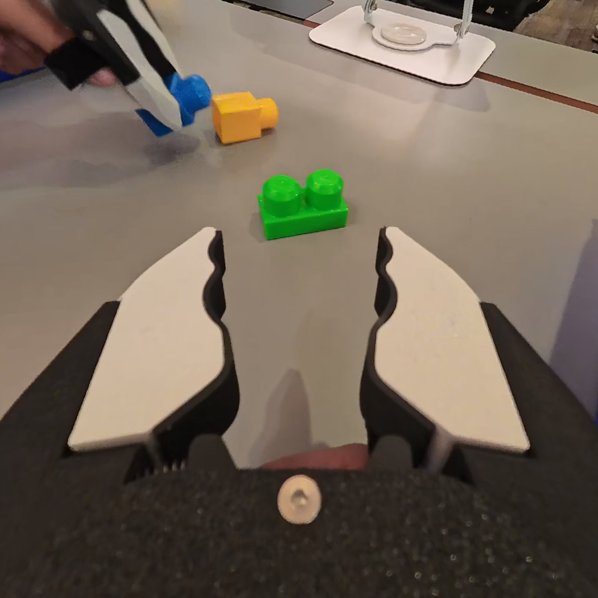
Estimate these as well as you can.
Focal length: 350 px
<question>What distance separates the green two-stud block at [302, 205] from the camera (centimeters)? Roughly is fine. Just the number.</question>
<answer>26</answer>
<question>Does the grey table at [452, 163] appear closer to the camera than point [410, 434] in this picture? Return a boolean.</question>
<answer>false</answer>
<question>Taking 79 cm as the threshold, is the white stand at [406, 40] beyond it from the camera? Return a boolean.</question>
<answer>false</answer>
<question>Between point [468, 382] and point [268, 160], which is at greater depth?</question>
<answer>point [268, 160]</answer>
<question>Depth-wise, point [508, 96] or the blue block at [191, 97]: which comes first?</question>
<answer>blue block at [191, 97]</answer>
